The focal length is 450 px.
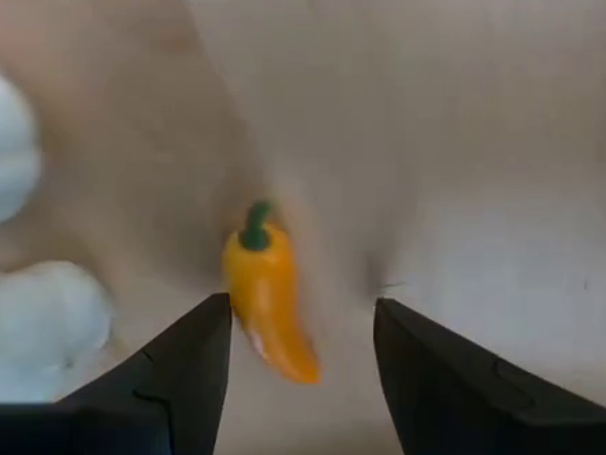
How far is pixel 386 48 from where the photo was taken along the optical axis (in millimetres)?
79

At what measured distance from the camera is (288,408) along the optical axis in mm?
136

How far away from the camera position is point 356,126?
8.7 centimetres

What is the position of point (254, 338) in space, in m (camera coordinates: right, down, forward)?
(-0.011, 0.025, 0.101)

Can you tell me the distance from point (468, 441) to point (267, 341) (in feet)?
0.151

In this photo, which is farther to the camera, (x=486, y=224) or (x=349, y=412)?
(x=349, y=412)

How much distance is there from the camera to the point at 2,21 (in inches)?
3.10

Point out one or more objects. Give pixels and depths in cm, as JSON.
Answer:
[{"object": "small orange pepper", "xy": [269, 302], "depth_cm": 9.7}, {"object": "wooden table", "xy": [513, 193], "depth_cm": 9.3}]

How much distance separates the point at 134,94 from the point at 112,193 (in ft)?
0.080

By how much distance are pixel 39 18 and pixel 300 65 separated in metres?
0.049

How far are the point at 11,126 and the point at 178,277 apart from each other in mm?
51

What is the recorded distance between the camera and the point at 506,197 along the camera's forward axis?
94 mm

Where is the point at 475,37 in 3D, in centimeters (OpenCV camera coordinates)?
(2.9, -3.2, 7.8)

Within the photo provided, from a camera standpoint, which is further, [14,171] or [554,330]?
[554,330]

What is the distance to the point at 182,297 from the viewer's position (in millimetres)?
114

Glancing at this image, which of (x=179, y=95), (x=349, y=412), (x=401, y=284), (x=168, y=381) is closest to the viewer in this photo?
(x=168, y=381)

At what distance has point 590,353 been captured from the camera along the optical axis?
0.380 feet

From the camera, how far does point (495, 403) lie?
63 mm
